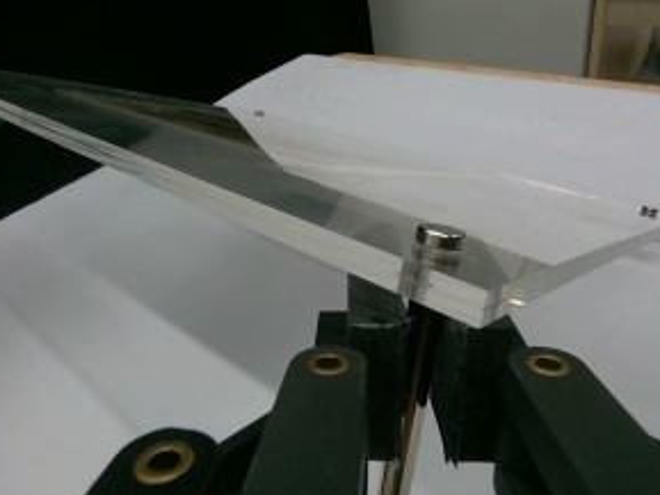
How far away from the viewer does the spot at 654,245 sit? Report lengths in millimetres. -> 248 mm
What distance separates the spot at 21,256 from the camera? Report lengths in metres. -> 0.377 m
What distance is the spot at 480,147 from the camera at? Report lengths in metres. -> 0.358 m
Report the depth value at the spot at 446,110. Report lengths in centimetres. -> 41.3 cm
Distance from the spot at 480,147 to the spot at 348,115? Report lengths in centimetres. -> 13.8 cm
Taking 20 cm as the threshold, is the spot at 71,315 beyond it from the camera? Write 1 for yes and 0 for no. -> 1
